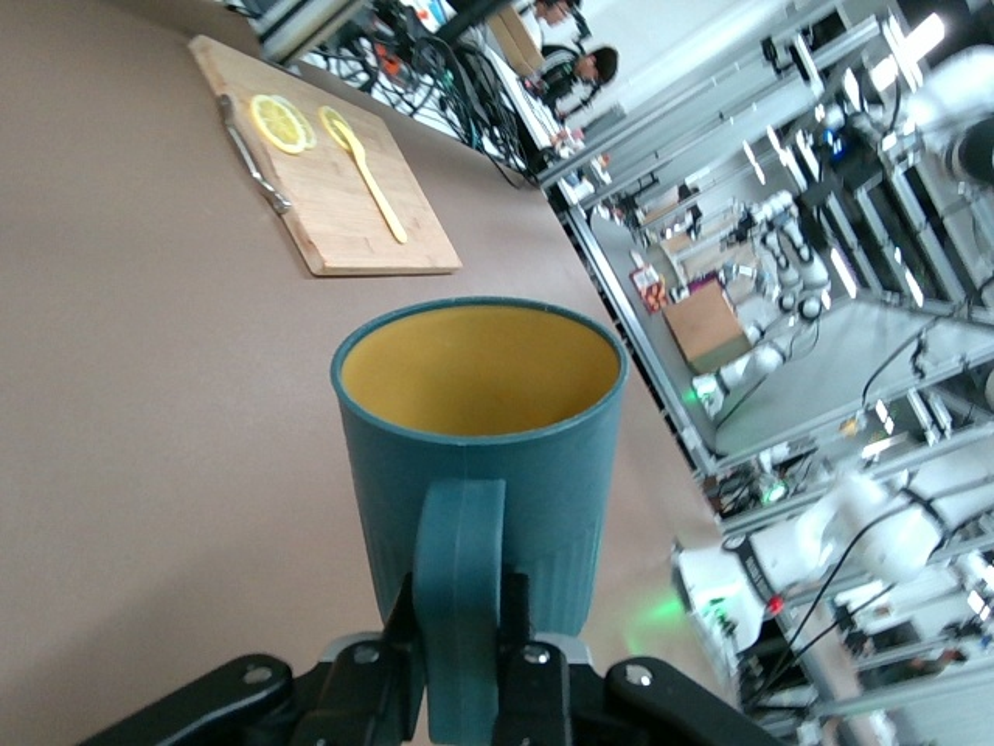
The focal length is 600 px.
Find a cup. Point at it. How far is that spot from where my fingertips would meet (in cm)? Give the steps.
Where the fingertips would meet: pixel (464, 607), depth ≈ 16.4 cm
Cup: pixel (482, 403), depth ≈ 20.2 cm
Forward = object depth − fingertip depth = 20.2 − 16.4 = 3.8 cm
Right of the fingertips ≈ 0.4 cm
Down from the fingertips ≈ -5.4 cm
Straight-line distance = √(forward² + right² + down²) = √(3.8² + 0.4² + (-5.4)²) = 6.6 cm
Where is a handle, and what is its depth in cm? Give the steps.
Position in the image: (460, 529)
Edge pixels: (415, 611), (499, 613)
Size in pixels = √((499 − 415)² + (613 − 611)²) = 84 px
True size ≈ 1.7 cm
Distance from the camera = focal length × true size / size in pixels = 600 × 1.7 / 84 = 12.1 cm
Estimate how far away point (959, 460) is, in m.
1.17
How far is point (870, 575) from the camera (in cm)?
103.2
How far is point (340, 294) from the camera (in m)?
0.57
